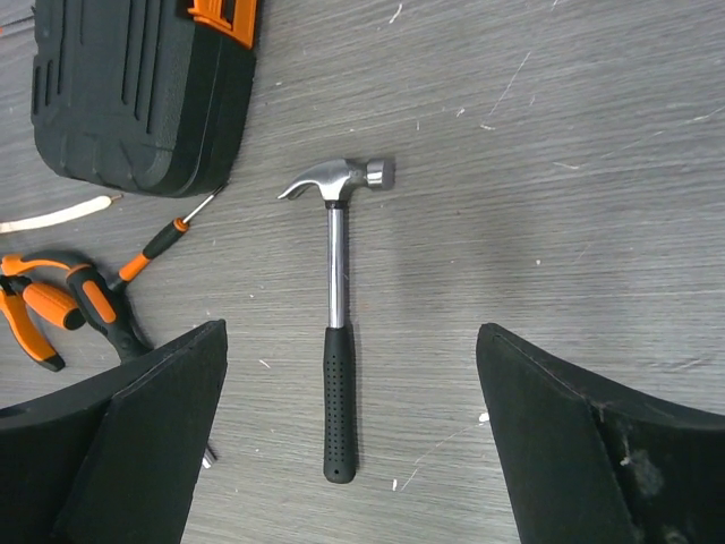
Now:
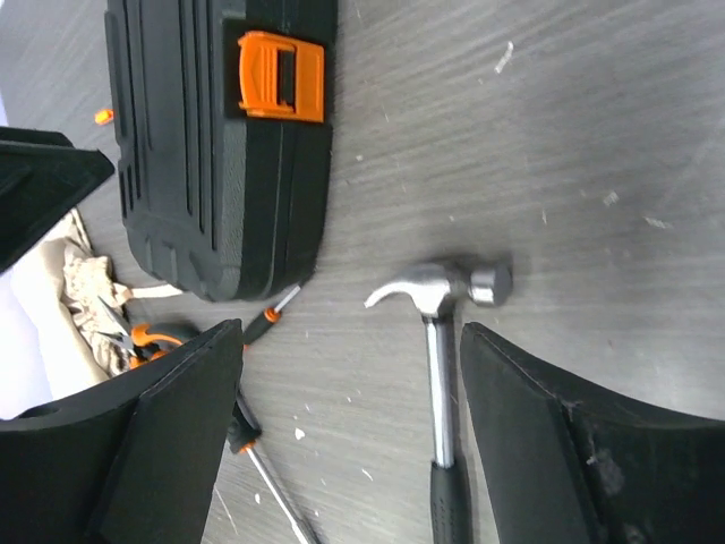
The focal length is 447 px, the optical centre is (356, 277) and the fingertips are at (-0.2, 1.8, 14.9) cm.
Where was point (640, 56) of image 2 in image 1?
[478, 21]
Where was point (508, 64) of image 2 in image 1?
[398, 18]
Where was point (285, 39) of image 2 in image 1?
out of view
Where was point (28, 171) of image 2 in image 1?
out of view
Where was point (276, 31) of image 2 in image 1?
out of view
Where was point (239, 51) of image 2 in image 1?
out of view
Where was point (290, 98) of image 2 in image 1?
[230, 16]
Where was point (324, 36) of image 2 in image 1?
out of view
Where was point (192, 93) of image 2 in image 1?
out of view
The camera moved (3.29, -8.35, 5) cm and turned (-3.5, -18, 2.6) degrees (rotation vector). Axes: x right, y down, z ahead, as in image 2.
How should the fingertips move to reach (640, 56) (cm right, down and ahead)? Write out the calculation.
In image 1: (478, 21)
Lens distortion: small
Corrected for the turn = (478, 21) rotated by (3.5, 18, -2.6) degrees = (643, -70)
Shift in y = -70 - 56 = -126 px
Pixels from centre = -70 - 277 = -347 px
Depth = (focal length * move down - pixels from centre * move ahead) / shift = (447 * (-8.35) - (-347) * 5) / (-126) = (-3732.45 - (-1735)) / (-126) = -1997.45 / (-126) = 15.9 cm
Right of the camera ~ 10.3 cm
Down from the camera ~ -8.0 cm
Offset = (right, down, depth) - fingertips = (10.3, -8.0, 15.9) - (-0.2, 1.8, 14.9) = (10.5, -9.8, 1.0) cm
Between the fingers? no
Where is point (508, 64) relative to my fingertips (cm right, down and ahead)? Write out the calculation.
In image 1: (398, 18)
Lens distortion: small
Corrected for the turn = (398, 18) rotated by (3.5, 18, -2.6) degrees = (540, -49)
Shift in y = -49 - 64 = -113 px
Pixels from centre = -49 - 277 = -326 px
Depth = (focal length * move down - pixels from centre * move ahead) / shift = (447 * (-8.35) - (-326) * 5) / (-113) = (-3732.45 - (-1630)) / (-113) = -2102.45 / (-113) = 18.6 cm
Right of the camera ~ 6.4 cm
Down from the camera ~ -9.0 cm
Offset = (right, down, depth) - fingertips = (6.4, -9.0, 18.6) - (-0.2, 1.8, 14.9) = (6.6, -10.8, 3.7) cm
Between the fingers? no
